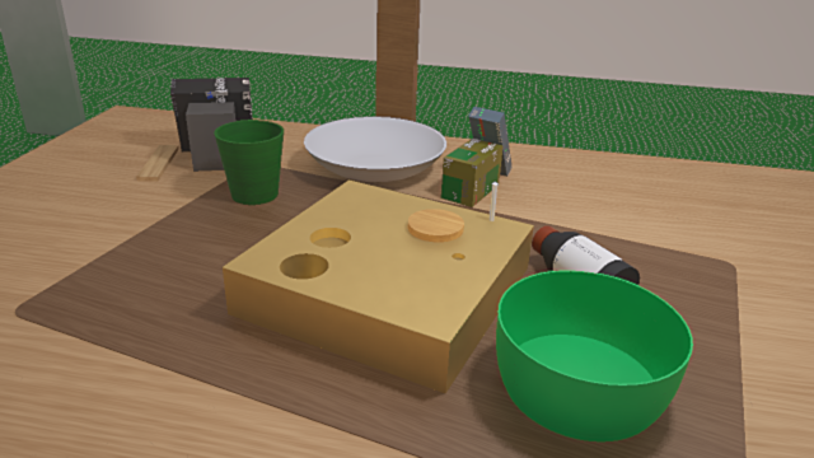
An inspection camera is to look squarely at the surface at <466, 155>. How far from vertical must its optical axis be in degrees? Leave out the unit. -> 1
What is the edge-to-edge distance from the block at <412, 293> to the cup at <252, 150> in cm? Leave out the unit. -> 9.6
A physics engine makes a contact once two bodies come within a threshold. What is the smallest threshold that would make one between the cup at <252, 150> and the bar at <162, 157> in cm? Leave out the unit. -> 10.4
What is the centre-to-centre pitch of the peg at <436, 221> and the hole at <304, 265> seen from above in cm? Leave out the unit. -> 13.8
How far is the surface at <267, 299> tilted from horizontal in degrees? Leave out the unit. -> 90
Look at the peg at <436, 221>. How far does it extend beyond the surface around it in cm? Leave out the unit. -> 0.7
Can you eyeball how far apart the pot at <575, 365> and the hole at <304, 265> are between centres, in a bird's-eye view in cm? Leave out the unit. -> 24.2
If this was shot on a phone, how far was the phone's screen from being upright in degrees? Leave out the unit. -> 28
